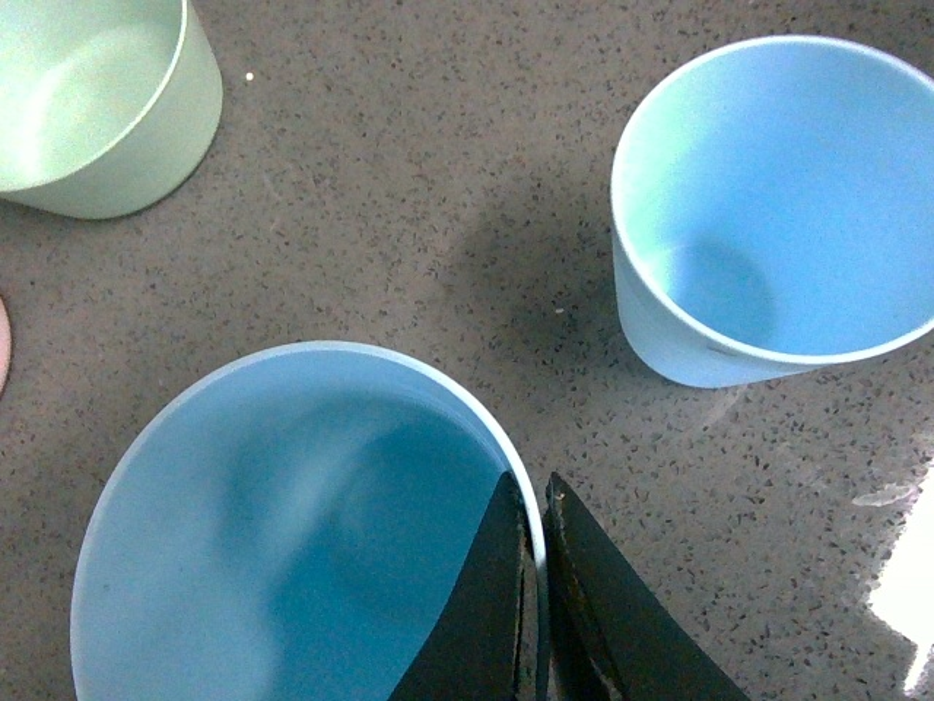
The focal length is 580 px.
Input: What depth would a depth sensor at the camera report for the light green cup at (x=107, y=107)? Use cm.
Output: 26.9 centimetres.
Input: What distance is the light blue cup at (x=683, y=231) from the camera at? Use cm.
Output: 20.3 centimetres.
